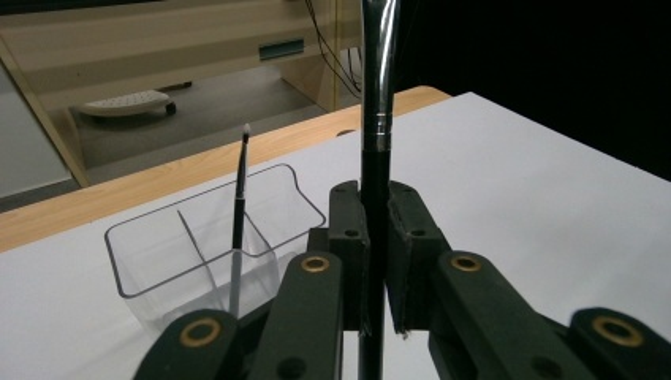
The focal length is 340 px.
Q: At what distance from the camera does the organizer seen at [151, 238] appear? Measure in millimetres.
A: 226 millimetres
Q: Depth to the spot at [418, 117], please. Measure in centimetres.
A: 53.6 centimetres
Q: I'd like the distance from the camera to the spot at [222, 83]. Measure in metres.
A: 2.091 metres
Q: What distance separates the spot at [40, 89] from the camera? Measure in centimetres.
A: 109.6 centimetres
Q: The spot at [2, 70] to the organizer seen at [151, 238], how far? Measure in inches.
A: 47.8 inches
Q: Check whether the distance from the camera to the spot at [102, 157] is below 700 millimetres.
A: nope
